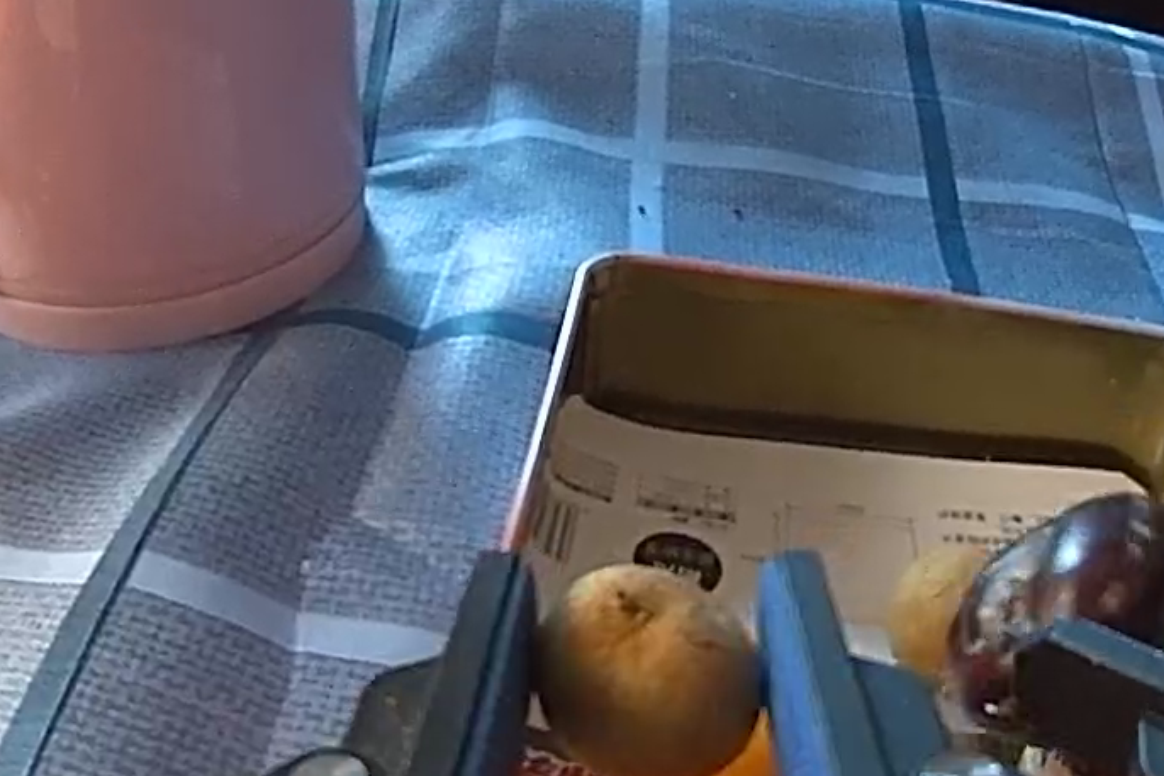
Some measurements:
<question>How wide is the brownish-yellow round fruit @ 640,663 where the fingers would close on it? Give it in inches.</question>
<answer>1.0in</answer>
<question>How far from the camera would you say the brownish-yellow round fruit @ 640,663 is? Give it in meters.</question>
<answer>0.106m</answer>
